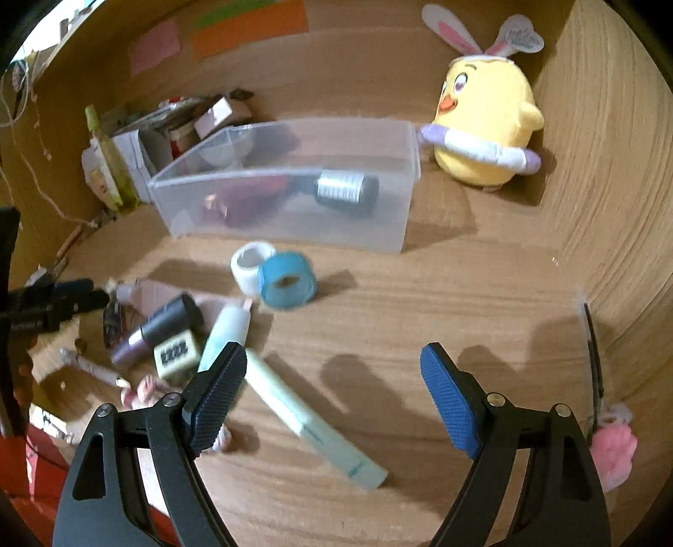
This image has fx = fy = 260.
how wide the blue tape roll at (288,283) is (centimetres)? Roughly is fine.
4 cm.
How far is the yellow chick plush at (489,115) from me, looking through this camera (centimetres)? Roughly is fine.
19 cm.
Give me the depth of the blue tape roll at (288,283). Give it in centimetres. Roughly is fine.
17 cm.
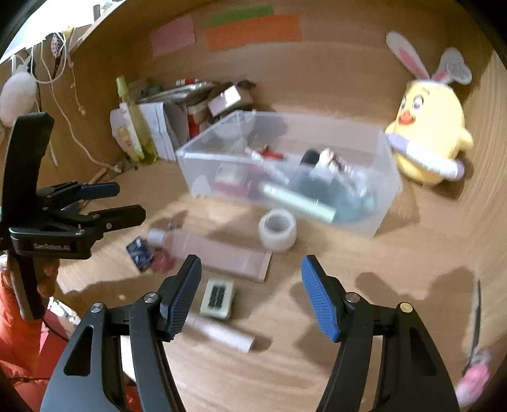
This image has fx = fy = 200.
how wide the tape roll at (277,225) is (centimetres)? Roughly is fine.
4 cm.
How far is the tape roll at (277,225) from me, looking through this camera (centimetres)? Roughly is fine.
21 cm.
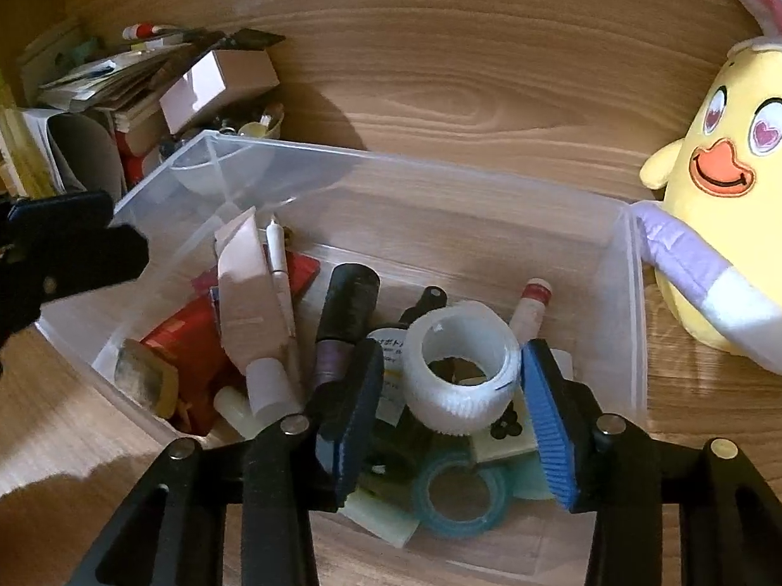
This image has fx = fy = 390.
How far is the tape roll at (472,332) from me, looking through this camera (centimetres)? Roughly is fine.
12 cm.
